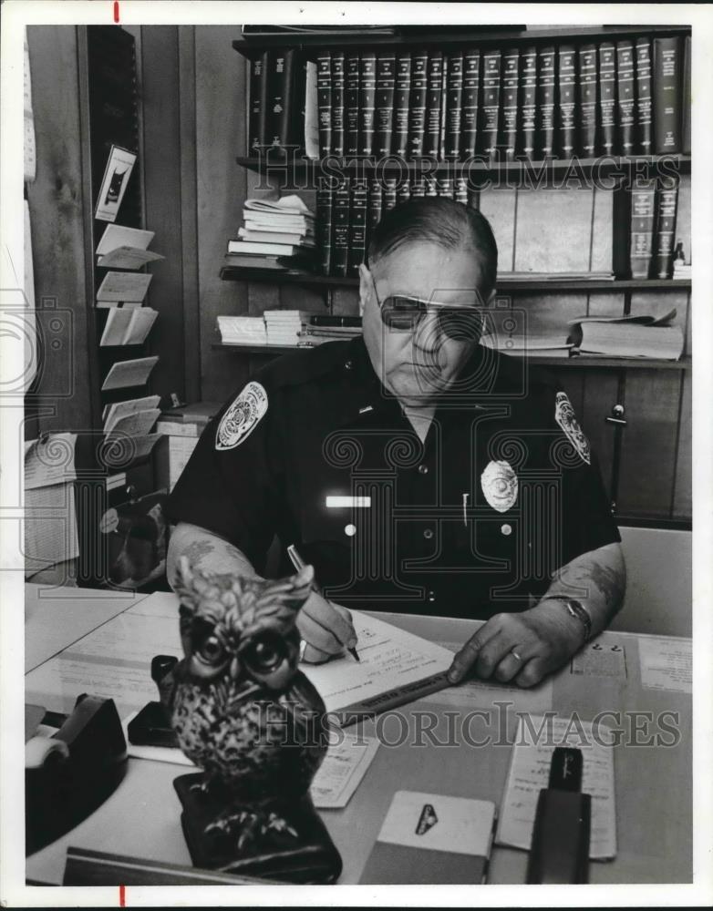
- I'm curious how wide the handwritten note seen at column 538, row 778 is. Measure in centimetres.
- 9 centimetres
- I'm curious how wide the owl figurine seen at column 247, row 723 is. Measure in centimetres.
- 11 centimetres
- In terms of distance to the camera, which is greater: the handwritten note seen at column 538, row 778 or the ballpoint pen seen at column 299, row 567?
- the ballpoint pen
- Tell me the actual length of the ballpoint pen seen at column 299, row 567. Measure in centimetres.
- 14 centimetres
